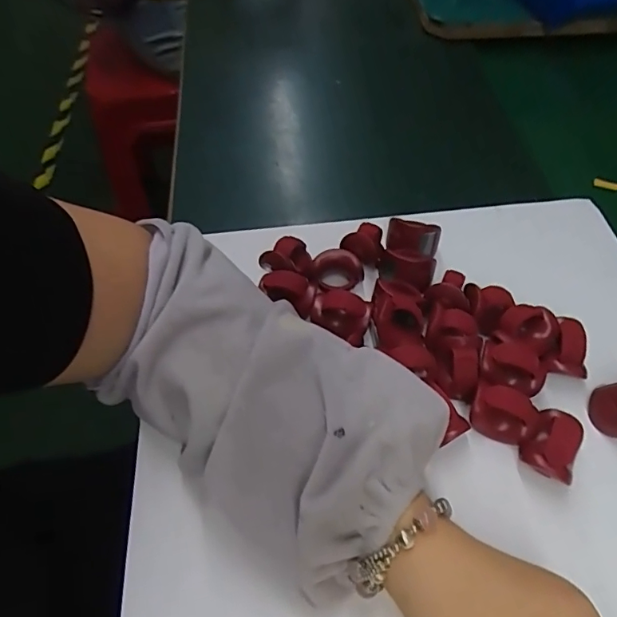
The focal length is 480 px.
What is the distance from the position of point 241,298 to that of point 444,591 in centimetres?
17.0

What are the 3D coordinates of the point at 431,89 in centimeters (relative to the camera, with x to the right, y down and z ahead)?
(16.9, -29.9, 65.1)

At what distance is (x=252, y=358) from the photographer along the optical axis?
24.7 cm

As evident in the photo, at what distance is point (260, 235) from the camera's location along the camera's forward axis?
39.7 centimetres

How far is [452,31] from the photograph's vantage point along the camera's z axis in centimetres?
54.4

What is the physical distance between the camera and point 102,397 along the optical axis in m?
0.29

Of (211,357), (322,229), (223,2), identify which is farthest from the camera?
(223,2)

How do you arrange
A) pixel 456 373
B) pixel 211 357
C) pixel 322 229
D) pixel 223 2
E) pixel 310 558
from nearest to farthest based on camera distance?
1. pixel 310 558
2. pixel 211 357
3. pixel 456 373
4. pixel 322 229
5. pixel 223 2

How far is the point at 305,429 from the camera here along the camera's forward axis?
0.753 feet

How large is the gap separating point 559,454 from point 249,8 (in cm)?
64.2

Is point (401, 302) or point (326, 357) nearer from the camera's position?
point (326, 357)

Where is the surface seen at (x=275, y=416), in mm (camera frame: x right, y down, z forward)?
(-16, 52, 234)

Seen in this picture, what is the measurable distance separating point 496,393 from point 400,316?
74mm

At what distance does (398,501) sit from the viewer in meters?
0.22

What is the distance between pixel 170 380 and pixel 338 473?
99 millimetres

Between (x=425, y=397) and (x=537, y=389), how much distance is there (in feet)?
0.35

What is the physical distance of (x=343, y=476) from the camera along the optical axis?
8.51 inches

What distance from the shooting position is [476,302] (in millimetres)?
318

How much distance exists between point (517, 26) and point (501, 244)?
0.949ft

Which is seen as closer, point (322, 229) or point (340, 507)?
point (340, 507)

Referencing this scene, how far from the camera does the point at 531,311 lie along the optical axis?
0.31 meters

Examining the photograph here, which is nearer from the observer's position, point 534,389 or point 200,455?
point 200,455

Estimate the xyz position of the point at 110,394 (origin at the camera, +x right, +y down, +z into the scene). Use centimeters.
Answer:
(-11.4, 5.0, 28.3)
